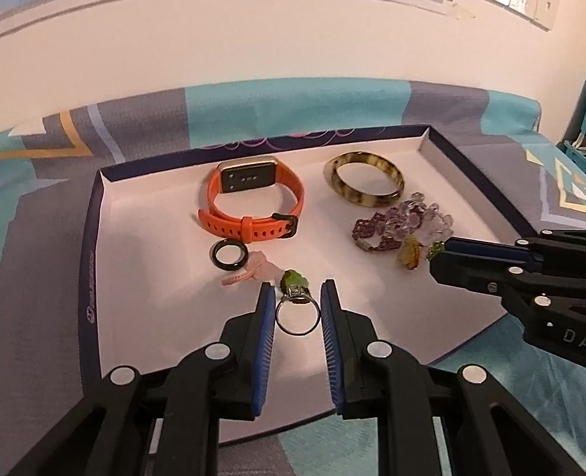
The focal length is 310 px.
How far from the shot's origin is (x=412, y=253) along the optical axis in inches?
7.43

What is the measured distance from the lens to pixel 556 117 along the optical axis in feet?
1.70

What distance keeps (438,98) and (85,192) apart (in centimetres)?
40.7

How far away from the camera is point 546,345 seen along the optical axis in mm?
89

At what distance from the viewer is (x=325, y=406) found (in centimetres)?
13.8

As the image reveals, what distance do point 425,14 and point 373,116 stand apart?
0.15 meters

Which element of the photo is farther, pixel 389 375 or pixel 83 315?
pixel 83 315

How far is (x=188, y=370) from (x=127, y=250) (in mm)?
138

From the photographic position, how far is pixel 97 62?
0.20 metres

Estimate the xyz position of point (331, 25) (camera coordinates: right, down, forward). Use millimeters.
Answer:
(39, -209, 258)

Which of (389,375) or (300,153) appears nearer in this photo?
(389,375)

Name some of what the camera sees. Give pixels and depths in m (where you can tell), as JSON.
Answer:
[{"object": "small black ring", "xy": [229, 253]}, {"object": "orange watch", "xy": [255, 204], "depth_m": 0.220}, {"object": "mottled brown bangle", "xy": [363, 186]}, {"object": "silver ring", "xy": [297, 316]}]

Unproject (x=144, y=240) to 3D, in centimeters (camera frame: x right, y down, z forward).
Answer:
(-9.7, 0.3, 19.0)

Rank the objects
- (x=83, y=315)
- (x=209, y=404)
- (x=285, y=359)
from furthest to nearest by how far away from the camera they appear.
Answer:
(x=285, y=359)
(x=83, y=315)
(x=209, y=404)

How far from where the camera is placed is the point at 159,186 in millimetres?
214

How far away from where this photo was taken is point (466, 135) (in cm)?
35.1

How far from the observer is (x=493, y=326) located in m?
0.17

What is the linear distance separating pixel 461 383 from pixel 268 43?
297 mm
